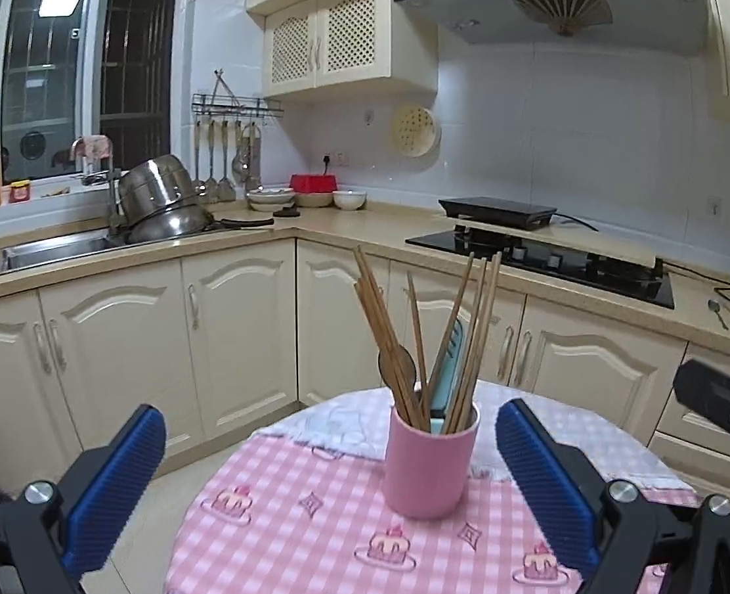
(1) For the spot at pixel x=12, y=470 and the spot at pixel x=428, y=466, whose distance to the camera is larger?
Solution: The spot at pixel x=12, y=470.
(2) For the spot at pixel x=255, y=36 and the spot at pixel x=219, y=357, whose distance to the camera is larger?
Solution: The spot at pixel x=255, y=36.
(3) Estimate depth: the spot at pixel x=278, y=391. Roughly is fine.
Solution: 1.5 meters.
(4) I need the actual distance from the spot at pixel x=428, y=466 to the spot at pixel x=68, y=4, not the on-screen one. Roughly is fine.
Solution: 1.9 meters.
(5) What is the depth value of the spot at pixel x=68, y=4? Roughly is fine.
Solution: 1.0 meters.
